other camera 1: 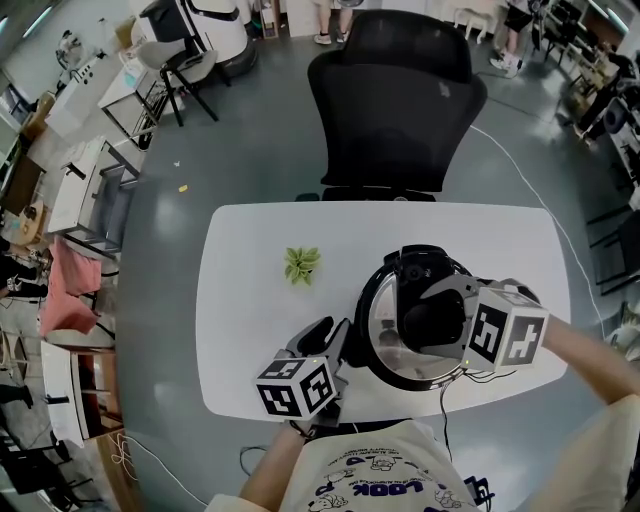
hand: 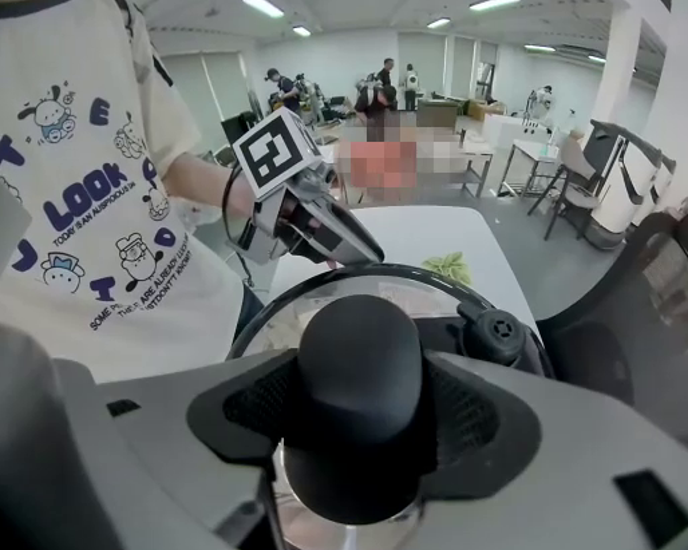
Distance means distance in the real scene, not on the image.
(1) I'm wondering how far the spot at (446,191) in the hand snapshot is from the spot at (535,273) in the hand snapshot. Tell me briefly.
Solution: Close to 131 centimeters.
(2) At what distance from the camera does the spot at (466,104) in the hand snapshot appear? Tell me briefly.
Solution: About 381 centimeters from the camera.
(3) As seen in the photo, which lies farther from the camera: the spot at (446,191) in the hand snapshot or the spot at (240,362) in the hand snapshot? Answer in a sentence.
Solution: The spot at (446,191) in the hand snapshot sits farther back.
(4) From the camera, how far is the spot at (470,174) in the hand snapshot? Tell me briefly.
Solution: 181 centimeters.
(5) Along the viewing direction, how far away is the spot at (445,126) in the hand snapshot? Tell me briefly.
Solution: 333 centimeters from the camera.
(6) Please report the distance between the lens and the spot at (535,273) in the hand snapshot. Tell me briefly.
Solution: Close to 118 centimeters.
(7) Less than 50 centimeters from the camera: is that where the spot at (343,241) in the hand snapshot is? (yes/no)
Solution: yes
